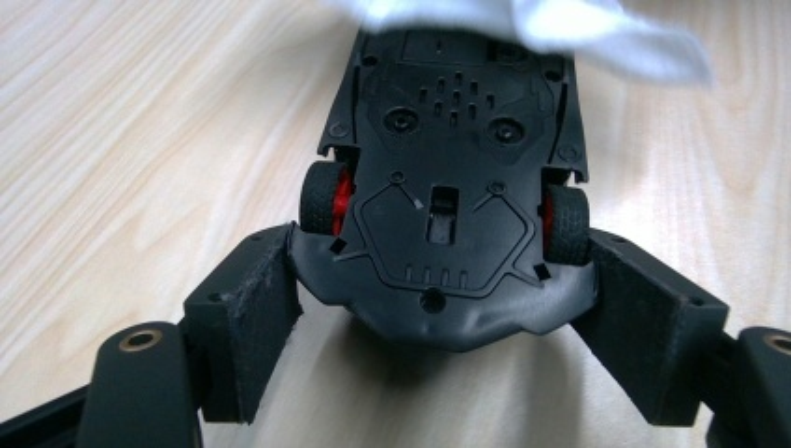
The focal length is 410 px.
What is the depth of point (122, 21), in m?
0.203
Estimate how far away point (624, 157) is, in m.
0.137
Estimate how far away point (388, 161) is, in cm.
8.7
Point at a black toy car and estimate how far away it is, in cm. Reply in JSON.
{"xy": [441, 238], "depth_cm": 8.0}
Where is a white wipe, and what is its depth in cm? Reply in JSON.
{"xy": [586, 28], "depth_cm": 9.6}
